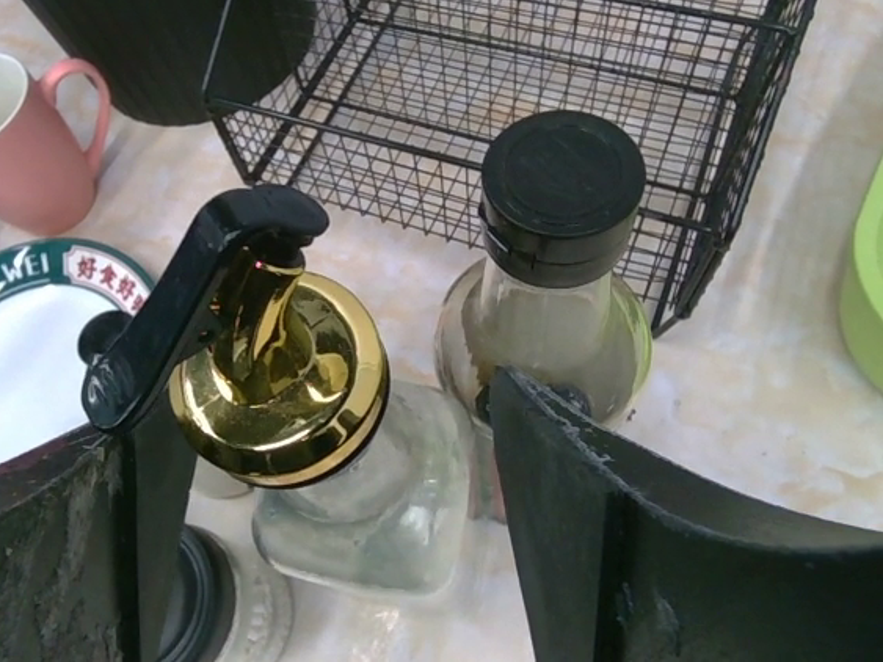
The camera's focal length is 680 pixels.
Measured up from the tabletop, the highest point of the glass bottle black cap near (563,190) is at 9.8 inches.
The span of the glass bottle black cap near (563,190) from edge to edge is 1.1 inches.
